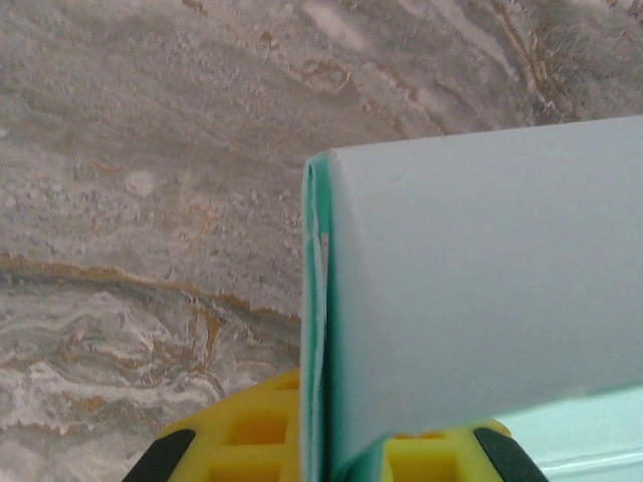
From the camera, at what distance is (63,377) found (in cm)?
14.2

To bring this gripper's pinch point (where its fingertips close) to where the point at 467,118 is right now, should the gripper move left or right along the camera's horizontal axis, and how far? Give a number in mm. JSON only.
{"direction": "right", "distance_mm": 70}

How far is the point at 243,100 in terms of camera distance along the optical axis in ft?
0.558

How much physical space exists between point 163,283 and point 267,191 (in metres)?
0.056

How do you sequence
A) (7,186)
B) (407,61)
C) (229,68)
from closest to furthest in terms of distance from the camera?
(7,186), (229,68), (407,61)

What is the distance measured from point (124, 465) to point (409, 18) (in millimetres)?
232

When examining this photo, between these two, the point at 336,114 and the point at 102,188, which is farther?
the point at 336,114

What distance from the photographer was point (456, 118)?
0.644 feet

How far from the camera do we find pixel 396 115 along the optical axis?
0.617 feet

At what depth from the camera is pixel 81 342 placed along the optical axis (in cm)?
14.4

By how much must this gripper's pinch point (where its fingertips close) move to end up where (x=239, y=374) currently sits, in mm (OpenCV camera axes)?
(-36, 18, 64)

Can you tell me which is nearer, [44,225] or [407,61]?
[44,225]

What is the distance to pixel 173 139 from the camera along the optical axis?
0.161 meters

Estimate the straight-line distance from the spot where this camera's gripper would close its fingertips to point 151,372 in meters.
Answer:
0.090

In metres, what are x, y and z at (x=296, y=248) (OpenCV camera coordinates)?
(-0.013, 0.003, 0.169)

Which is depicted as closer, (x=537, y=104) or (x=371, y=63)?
(x=371, y=63)

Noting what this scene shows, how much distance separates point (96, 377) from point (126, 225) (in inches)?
2.26

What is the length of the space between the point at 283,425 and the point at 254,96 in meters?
0.142

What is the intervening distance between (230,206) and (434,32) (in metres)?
0.136

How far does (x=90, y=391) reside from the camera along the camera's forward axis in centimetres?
14.3

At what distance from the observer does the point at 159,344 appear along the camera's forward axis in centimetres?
15.1

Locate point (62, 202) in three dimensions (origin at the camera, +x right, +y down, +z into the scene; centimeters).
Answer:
(-10.0, -1.5, 14.8)

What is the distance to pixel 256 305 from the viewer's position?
16.2cm

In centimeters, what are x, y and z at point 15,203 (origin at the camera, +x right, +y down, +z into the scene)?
(-11.5, -1.4, 14.4)

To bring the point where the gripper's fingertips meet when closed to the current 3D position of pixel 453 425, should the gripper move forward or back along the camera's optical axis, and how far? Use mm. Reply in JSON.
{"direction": "back", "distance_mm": 30}

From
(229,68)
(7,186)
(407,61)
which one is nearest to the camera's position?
(7,186)

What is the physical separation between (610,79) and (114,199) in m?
0.269
